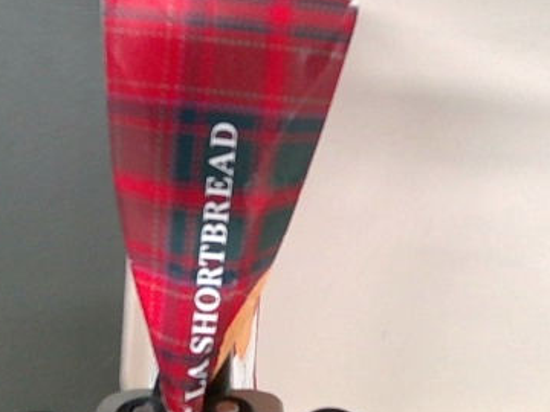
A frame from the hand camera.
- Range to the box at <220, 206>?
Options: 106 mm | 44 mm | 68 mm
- 106 mm
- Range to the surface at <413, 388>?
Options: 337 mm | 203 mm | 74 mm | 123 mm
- 337 mm
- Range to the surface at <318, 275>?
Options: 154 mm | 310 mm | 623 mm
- 310 mm
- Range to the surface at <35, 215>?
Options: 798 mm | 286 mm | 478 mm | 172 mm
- 286 mm
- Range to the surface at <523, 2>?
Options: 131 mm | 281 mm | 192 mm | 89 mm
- 281 mm
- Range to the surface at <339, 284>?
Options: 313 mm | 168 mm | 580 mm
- 313 mm
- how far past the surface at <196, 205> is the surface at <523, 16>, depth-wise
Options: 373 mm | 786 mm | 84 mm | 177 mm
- 177 mm
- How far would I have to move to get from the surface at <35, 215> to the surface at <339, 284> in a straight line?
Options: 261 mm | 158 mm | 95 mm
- 158 mm
